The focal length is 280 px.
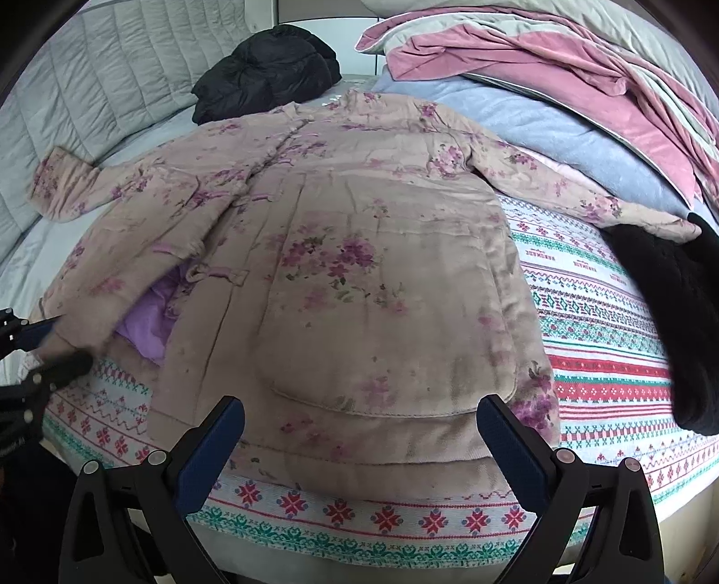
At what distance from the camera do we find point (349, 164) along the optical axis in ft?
1.137

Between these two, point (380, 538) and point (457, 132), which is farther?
point (457, 132)

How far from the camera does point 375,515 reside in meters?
0.132

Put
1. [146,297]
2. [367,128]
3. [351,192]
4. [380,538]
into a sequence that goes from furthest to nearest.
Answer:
1. [367,128]
2. [351,192]
3. [146,297]
4. [380,538]

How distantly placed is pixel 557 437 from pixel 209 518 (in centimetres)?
23.6

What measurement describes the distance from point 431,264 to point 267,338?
0.462 feet

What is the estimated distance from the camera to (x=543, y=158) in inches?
16.56

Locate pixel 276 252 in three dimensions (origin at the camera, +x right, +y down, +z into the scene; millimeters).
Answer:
(-71, -35, 235)

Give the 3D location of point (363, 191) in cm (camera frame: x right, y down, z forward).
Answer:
(0.4, -11.2, 29.8)

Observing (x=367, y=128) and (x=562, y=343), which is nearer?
(x=562, y=343)

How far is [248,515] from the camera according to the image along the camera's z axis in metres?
0.125

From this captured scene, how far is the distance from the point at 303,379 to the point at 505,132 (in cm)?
55.2

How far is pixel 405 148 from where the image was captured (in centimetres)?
35.6

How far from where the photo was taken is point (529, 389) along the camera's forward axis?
150mm

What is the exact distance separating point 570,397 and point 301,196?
33.5 centimetres

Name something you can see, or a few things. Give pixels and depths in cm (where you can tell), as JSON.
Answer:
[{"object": "black jacket", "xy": [269, 66]}, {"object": "patterned red-green-white blanket", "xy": [601, 342], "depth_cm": 21.6}, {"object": "grey quilted headboard", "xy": [88, 89]}, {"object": "black fuzzy garment", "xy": [668, 307]}]

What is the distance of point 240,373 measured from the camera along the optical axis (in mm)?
166

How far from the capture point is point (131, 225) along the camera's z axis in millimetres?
240
